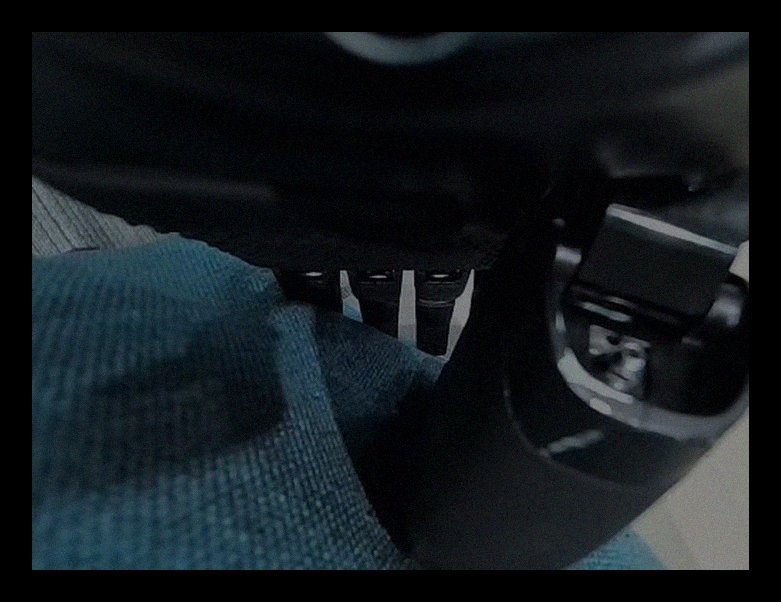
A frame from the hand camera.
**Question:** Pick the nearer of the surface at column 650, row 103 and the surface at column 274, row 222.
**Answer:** the surface at column 650, row 103

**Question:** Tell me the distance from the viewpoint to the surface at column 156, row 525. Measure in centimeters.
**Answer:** 6.2 cm

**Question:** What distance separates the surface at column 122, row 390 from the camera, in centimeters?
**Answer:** 7.4 cm

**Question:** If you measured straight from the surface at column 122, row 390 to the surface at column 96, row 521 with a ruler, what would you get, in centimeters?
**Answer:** 2.0 cm

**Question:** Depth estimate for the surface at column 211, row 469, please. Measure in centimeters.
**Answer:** 6.9 cm

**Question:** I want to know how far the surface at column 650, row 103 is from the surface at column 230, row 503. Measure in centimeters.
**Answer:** 7.7 cm

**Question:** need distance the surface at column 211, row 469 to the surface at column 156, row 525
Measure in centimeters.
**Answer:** 1.0 cm

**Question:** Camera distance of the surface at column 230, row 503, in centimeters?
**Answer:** 6.6 cm

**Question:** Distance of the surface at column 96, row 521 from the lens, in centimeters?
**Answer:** 6.4 cm

